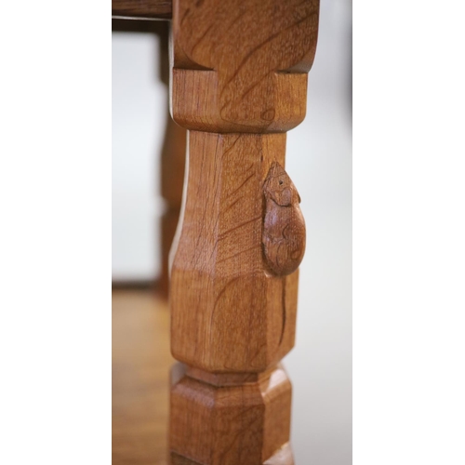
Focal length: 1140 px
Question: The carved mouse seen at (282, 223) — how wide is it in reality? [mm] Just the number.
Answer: 19

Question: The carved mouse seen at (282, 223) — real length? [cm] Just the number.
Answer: 5.3

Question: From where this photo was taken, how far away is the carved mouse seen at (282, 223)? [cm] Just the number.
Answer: 53.6

